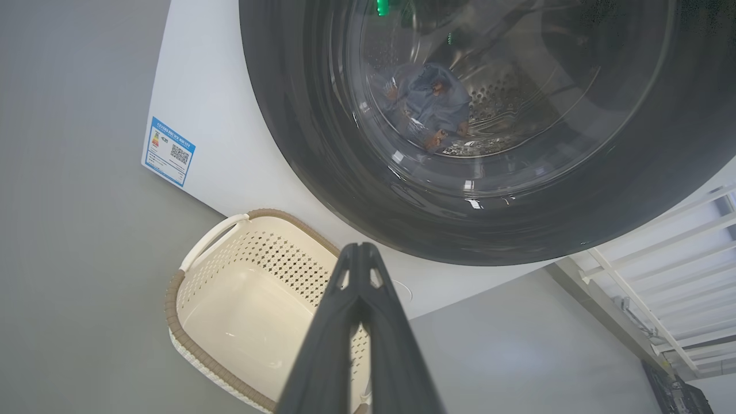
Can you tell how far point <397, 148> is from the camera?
371 mm
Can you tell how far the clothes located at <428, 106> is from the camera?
387 mm
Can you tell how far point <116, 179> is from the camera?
432 mm
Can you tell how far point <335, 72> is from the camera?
296 mm
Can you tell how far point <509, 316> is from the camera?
924 mm
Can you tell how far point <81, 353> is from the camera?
303 mm
